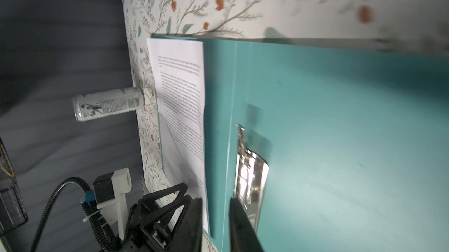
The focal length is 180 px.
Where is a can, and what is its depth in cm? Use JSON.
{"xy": [96, 105], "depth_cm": 39.4}
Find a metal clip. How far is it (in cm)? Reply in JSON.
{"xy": [252, 169], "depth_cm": 19.3}
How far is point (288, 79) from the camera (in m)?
0.144
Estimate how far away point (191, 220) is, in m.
0.075
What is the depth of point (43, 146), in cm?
47.3
